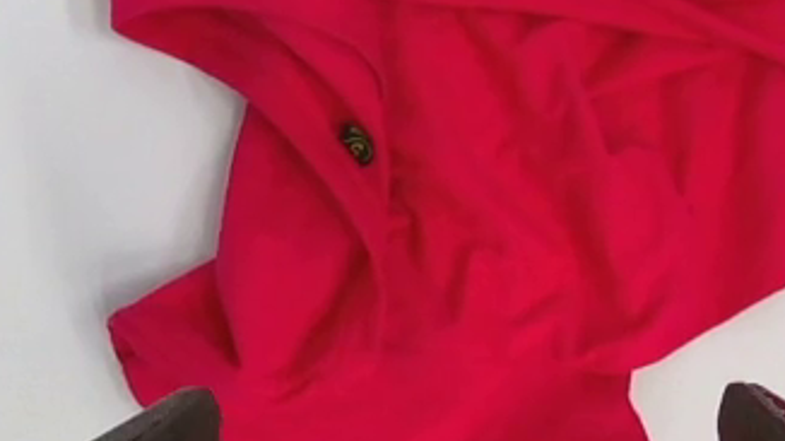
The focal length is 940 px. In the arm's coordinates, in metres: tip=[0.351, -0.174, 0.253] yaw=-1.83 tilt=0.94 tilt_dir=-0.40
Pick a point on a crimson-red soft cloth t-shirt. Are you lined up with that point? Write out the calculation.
Crimson-red soft cloth t-shirt: pixel (591, 25)
Where the gripper would land if it went straight down: (370, 369)
Gap right in the picture ≈ 0.094 m
Gap up in the picture ≈ 0.143 m
Picture right, in the arm's axes = (cos(yaw), sin(yaw)) = (cos(-1.83), sin(-1.83)) = (-0.256, -0.967)
Picture up, in the arm's axes = (-sin(yaw), cos(yaw)) = (0.967, -0.256)
Move = gap right × picture right + gap up × picture up = 0.094 × (-0.256, -0.967) + 0.143 × (0.967, -0.256) = (0.114, -0.128) m
Goal = tip + move = (0.351, -0.174) + (0.114, -0.128) = (0.465, -0.302) m
Distance to move = √(0.114² + (-0.128)²) = 0.171 m
Lined up (within 0.02 m)? 0.171 ≥ 0.02, so no
